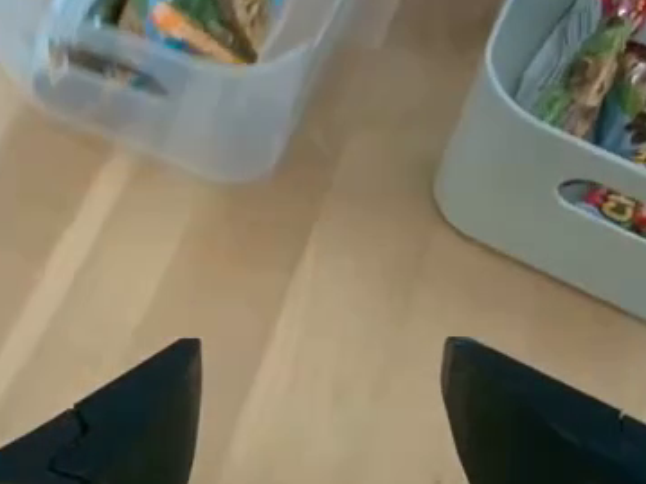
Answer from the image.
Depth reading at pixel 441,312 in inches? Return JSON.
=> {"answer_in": 9.2}
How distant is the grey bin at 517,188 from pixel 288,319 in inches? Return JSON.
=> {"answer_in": 3.7}
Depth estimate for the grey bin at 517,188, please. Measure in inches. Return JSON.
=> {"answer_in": 8.2}
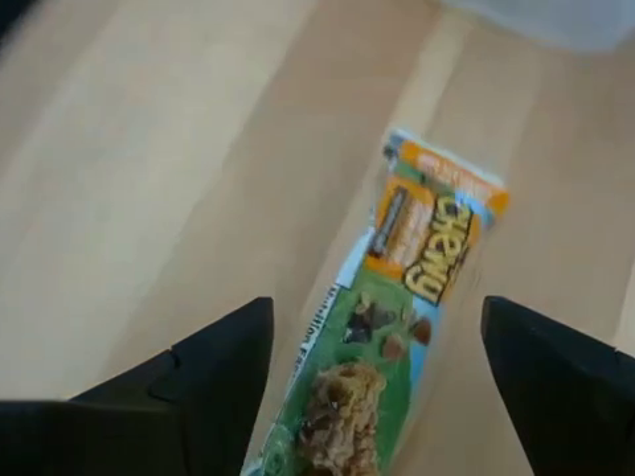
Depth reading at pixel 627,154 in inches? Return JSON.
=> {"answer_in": 5.6}
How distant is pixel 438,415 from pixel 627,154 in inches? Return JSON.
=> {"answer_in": 4.4}
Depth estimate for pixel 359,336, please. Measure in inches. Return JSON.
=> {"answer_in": 4.6}
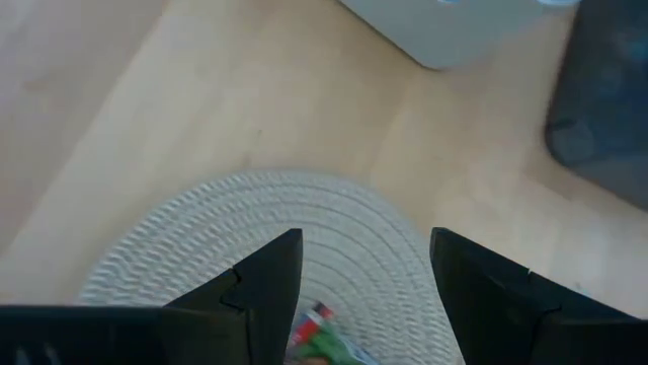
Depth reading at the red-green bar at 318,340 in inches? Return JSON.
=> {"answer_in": 5.7}
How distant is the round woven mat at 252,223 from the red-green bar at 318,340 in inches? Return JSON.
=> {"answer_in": 2.4}
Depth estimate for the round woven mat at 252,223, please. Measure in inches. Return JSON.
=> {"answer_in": 6.3}
